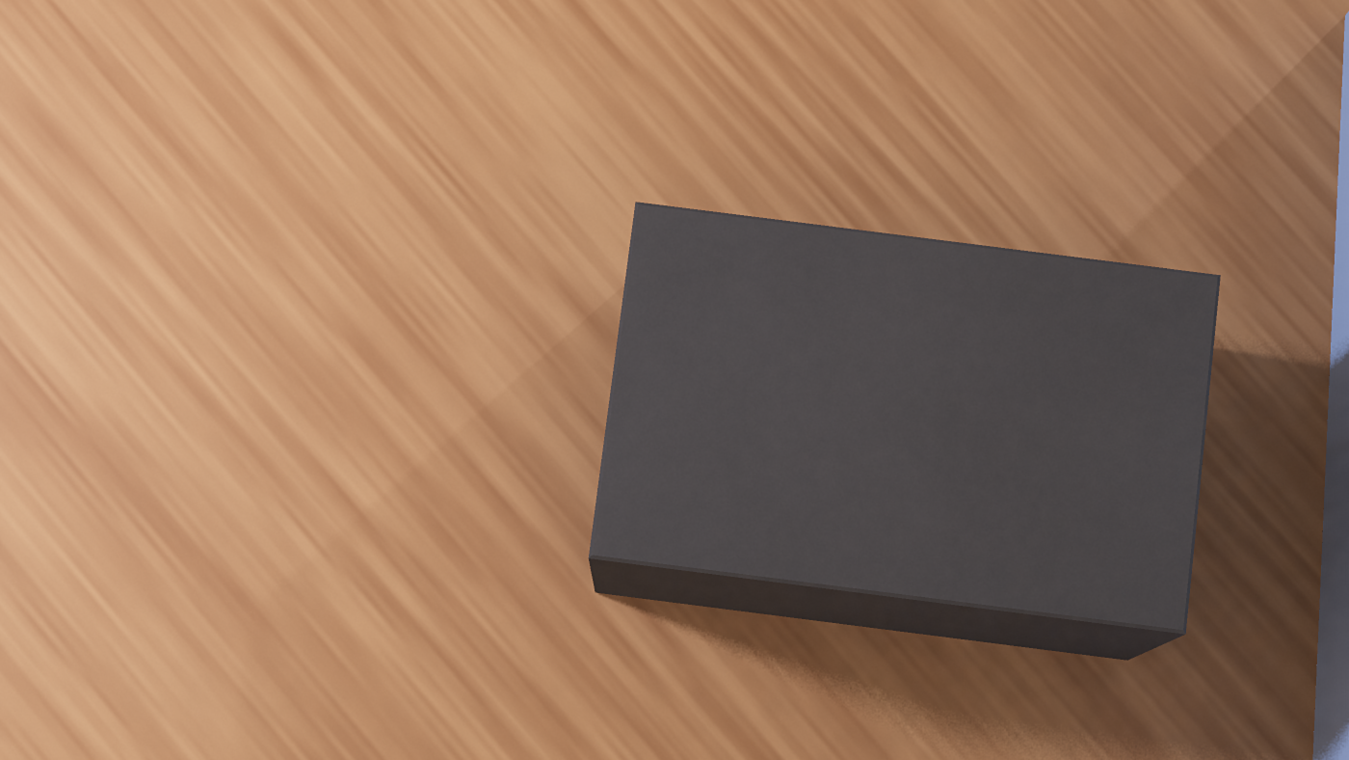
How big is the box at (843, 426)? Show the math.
Actual size ≈ 13.6 cm
Endpoints: (610, 397), (1201, 471)
Size in pixels = √((1201 − 610)² + (471 − 397)²) = 596 px
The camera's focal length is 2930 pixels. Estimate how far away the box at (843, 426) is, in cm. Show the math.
Depth = focal length × actual size ÷ size in pixels = 2930 × 13.6 ÷ 596 = 66.9 cm
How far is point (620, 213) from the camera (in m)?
0.765
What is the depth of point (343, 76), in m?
0.770
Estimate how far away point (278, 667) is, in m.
0.744
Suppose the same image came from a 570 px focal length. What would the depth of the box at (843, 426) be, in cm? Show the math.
Depth = focal length × actual size ÷ size in pixels = 570 × 13.6 ÷ 596 = 13.0 cm
